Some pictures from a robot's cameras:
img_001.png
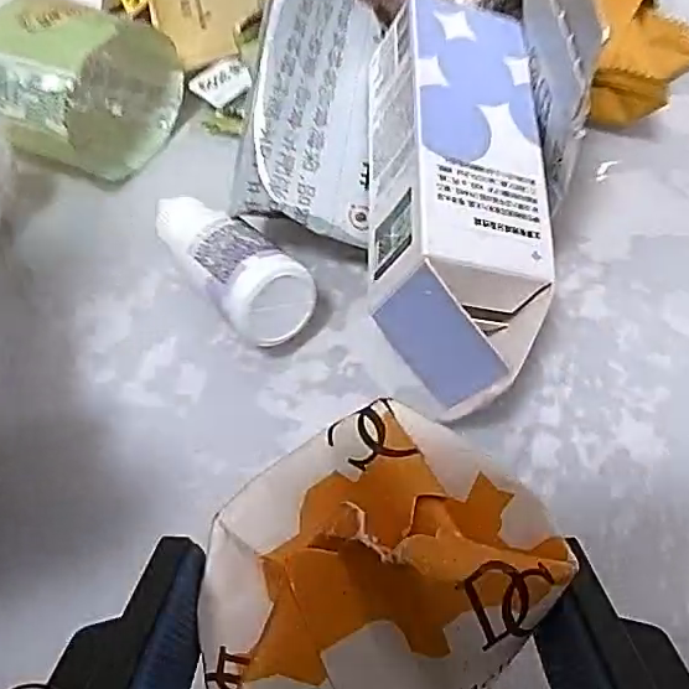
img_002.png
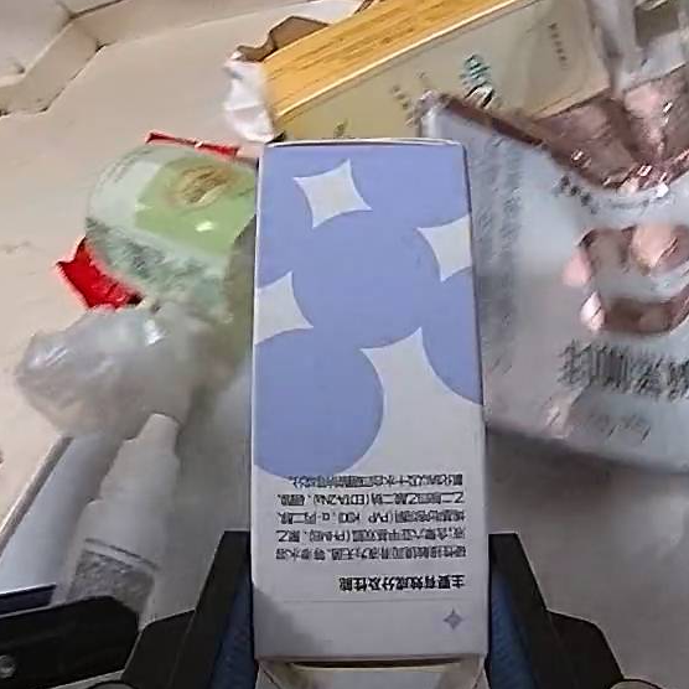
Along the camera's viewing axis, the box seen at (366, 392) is 11.9cm out.
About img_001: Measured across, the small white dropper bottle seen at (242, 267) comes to 2.3cm.
